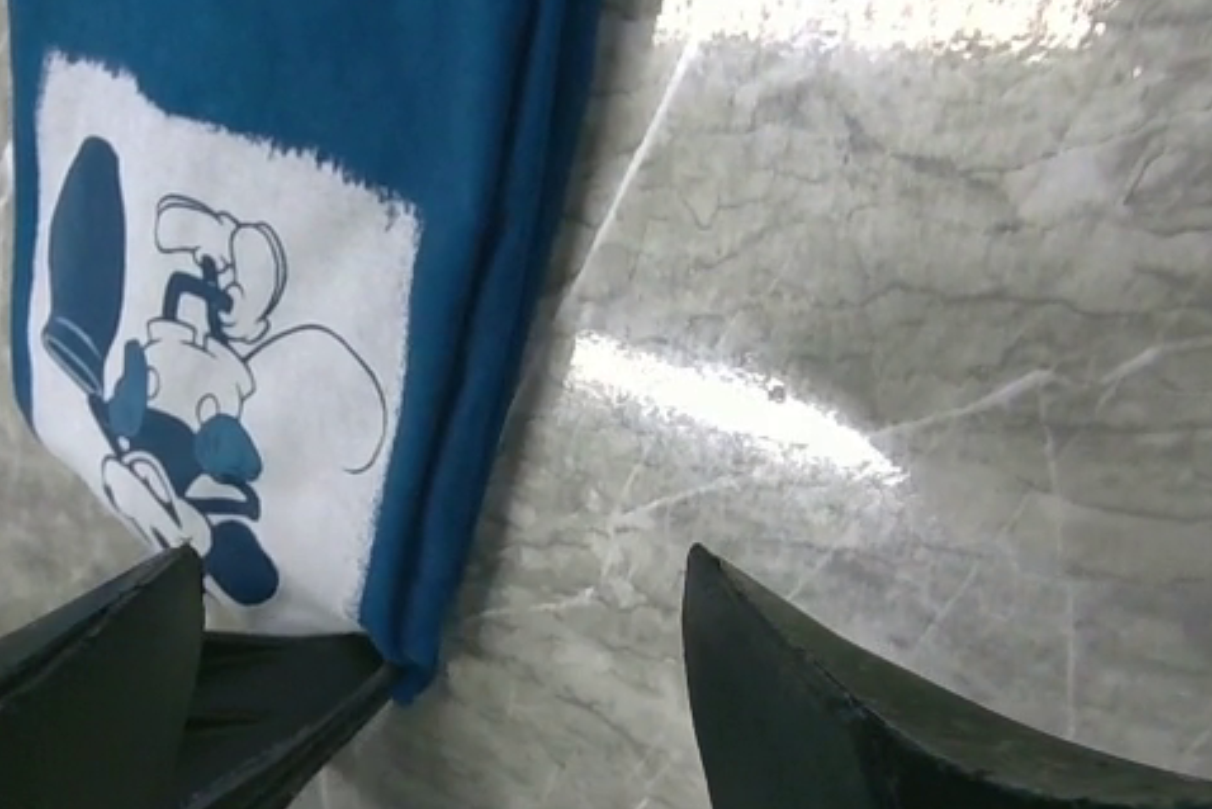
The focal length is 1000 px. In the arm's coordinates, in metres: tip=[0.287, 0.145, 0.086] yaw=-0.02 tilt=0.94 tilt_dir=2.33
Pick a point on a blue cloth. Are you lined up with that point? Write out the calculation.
Blue cloth: at (305, 62)
Where the gripper would land if lowered straight down: (710, 471)
Error right in the image ~ -0.096 m
Error up in the image ~ 0.083 m
Image right, in the arm's axes = (cos(yaw), sin(yaw)) = (cos(-0.02), sin(-0.02)) = (1.000, -0.020)
Image up, in the arm's axes = (-sin(yaw), cos(yaw)) = (0.020, 1.000)
Move = error right * image right + error up * image up = -0.096 * (1.000, -0.020) + 0.083 * (0.020, 1.000) = (-0.094, 0.085) m
Target = tip + move = (0.287, 0.145) + (-0.094, 0.085) = (0.193, 0.230) m
Distance to move = sqrt((-0.094)**2 + 0.085**2) = 0.127 m
Lined up (within 0.02 m)? 0.127 >= 0.02, so no
